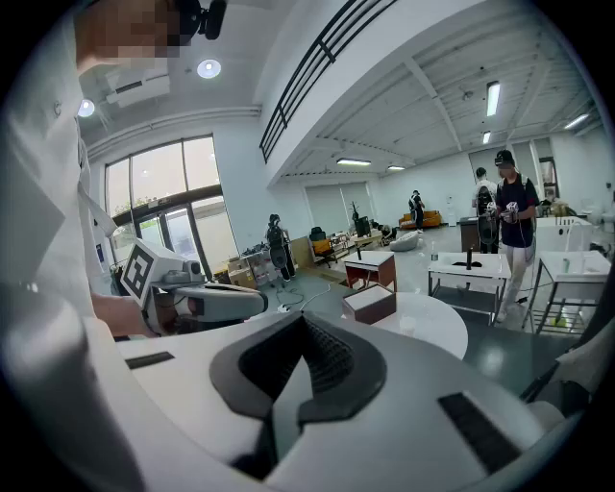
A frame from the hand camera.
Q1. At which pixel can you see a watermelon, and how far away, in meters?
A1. not in view

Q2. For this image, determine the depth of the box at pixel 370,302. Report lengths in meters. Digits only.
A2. 0.52

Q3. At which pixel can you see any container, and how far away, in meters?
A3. 406,325, 0.38 m

